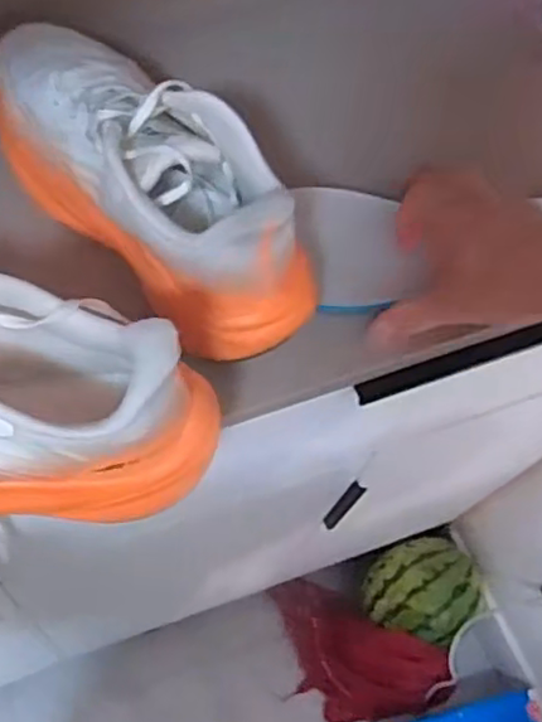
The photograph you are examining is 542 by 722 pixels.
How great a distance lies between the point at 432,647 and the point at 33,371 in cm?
107.1

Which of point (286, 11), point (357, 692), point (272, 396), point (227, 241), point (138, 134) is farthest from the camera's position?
point (357, 692)

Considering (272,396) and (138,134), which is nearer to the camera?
(138,134)

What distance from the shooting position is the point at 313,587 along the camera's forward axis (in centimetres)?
140.9

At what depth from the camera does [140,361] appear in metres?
0.326

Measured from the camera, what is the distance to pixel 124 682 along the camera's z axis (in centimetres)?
142.9

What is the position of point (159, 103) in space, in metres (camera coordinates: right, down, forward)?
(-0.063, -0.138, 0.420)

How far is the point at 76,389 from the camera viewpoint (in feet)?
1.328

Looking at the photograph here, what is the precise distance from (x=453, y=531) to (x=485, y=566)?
94 mm

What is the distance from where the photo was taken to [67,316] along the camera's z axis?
1.167ft

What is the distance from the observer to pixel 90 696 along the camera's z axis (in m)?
1.410

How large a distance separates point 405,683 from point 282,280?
3.513ft

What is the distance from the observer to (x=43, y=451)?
1.104 ft

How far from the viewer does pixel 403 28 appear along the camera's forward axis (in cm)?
62.2

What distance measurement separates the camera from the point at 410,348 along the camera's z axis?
496 mm

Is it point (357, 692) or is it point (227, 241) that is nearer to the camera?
point (227, 241)

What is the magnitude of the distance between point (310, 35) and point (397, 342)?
0.258 meters

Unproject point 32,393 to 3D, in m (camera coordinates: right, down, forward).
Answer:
(-0.132, 0.018, 0.405)

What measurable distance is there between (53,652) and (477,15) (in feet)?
3.214

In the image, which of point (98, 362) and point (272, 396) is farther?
point (272, 396)

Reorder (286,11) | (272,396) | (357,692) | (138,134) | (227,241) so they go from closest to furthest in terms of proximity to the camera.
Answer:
1. (227,241)
2. (138,134)
3. (272,396)
4. (286,11)
5. (357,692)

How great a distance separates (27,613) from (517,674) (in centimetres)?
84.1

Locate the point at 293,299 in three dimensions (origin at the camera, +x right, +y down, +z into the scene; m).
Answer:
(0.008, -0.033, 0.437)
